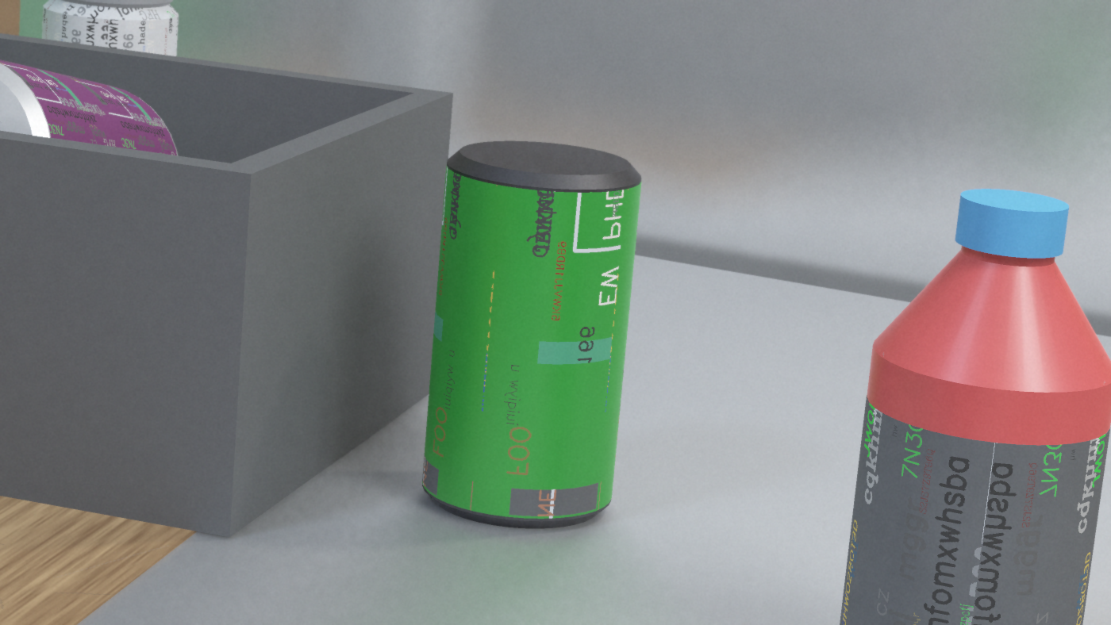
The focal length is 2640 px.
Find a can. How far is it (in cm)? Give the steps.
Position in the image: (530, 332)
Endpoints: (516, 527), (546, 143)
Size in the image = sqrt((546 - 516)**2 + (527 - 143)**2) = 385 px
Actual size ~ 13.2 cm
Distance = focal length * actual size / size in the image = 2640 * 13.2 / 385 = 90.5 cm
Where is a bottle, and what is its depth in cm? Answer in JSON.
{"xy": [983, 436], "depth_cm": 71.6}
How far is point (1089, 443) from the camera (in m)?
0.73
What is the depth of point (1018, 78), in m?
1.26
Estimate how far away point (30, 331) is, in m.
0.86
